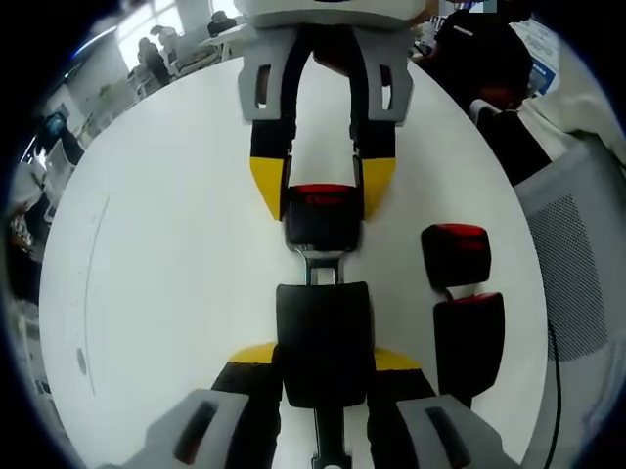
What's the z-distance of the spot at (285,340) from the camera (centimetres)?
9.9 centimetres
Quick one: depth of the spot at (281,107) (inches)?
3.6 inches
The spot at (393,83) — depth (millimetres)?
81 millimetres
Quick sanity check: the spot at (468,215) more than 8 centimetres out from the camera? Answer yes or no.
yes
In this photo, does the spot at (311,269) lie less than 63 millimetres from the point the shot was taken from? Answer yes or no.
no
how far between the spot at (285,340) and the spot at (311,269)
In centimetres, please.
4.9 centimetres
